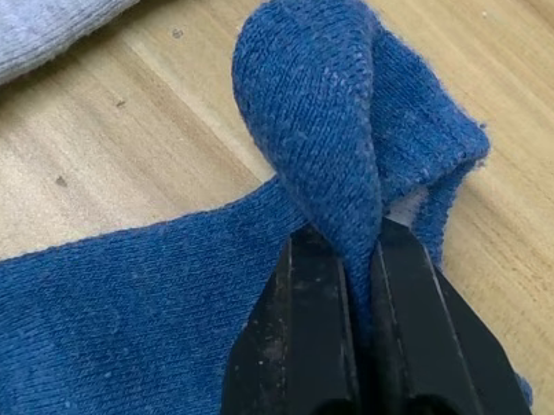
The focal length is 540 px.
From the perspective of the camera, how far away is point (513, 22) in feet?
0.478

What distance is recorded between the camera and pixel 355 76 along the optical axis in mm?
83

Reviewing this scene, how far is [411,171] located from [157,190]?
0.059m

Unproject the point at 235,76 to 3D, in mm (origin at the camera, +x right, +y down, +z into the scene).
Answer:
(-7, -22, 91)

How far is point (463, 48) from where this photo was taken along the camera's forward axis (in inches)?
5.63

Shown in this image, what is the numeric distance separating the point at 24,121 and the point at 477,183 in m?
0.111

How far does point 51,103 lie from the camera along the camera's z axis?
13.0 cm

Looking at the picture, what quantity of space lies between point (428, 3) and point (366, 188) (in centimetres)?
8.8

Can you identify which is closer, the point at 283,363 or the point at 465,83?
the point at 283,363

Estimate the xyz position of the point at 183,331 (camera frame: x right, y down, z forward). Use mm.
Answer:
(-17, 23, 101)

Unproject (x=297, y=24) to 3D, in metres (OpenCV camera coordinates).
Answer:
(0.003, -0.030, 0.086)

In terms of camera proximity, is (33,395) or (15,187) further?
(15,187)

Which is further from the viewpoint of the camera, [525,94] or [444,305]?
[525,94]

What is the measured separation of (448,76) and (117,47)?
8.6 cm

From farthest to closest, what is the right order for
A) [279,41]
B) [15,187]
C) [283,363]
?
[15,187], [279,41], [283,363]

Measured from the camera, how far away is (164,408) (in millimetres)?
96

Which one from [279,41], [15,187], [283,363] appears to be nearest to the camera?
[283,363]

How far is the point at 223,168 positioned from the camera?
128 millimetres

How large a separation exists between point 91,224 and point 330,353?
0.251 ft

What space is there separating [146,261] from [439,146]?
61mm

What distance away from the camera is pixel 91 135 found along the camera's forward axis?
0.129m

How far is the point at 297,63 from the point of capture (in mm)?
83

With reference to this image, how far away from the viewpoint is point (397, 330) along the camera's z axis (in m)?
0.066
